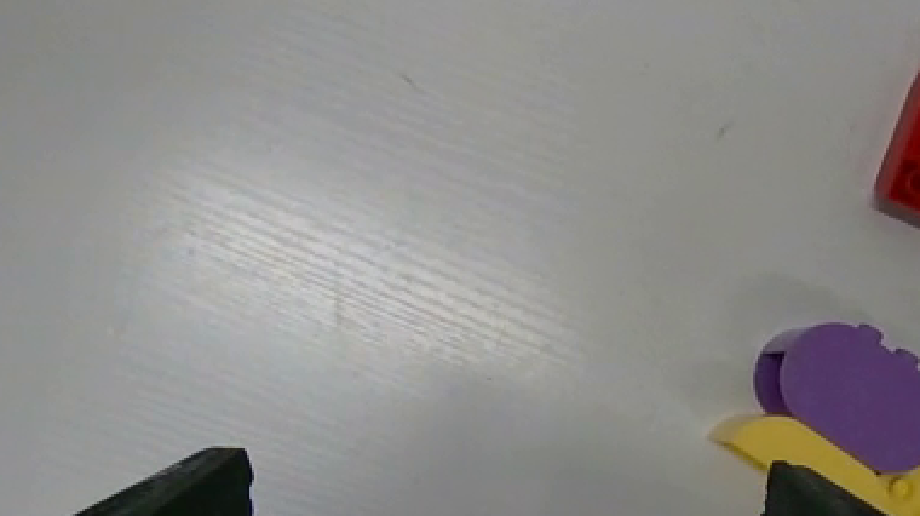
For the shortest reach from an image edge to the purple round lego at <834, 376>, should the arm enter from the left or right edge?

right

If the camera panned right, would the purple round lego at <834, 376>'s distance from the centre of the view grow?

no

